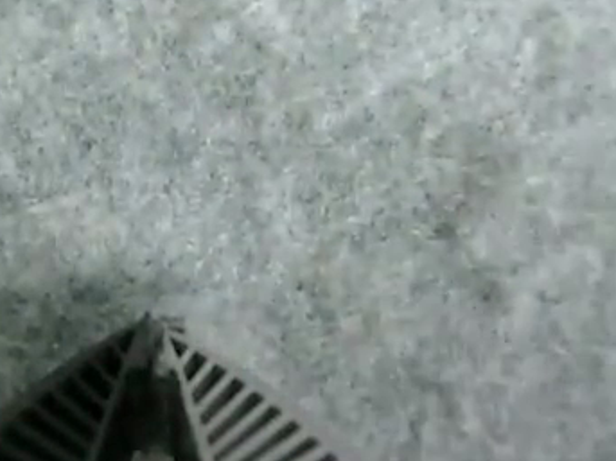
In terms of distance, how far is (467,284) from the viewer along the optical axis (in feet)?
0.443

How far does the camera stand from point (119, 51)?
0.131 metres

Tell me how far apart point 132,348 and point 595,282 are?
75 millimetres

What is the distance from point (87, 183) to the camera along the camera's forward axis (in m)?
0.129

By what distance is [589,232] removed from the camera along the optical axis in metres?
0.138

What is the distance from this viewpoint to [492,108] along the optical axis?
0.450ft

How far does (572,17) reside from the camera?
0.139m

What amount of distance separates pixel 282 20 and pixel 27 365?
0.231 ft

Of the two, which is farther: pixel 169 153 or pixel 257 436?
pixel 169 153

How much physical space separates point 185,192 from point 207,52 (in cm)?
2.4

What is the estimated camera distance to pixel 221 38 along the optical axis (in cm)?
13.3

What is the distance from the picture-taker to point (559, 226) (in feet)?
0.450

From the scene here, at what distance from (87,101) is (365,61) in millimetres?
46

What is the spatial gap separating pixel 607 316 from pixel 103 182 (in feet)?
0.276

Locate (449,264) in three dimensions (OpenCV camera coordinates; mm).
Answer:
(23, 5, 135)

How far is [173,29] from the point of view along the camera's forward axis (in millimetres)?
132

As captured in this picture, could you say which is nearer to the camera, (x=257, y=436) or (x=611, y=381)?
(x=257, y=436)

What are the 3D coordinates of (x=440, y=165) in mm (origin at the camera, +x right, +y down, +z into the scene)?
(21, -11, 136)

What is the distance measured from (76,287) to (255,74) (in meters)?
0.046

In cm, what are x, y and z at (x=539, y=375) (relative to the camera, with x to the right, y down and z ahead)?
(3.6, 2.3, 13.5)
